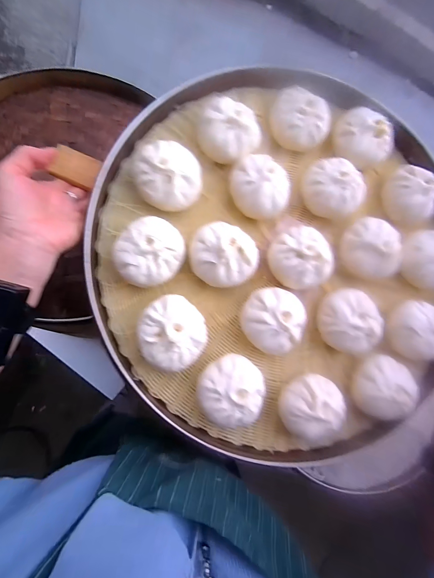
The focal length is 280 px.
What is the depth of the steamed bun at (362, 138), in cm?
37.4
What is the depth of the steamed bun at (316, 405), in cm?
32.3
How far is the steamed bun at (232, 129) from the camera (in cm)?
34.3
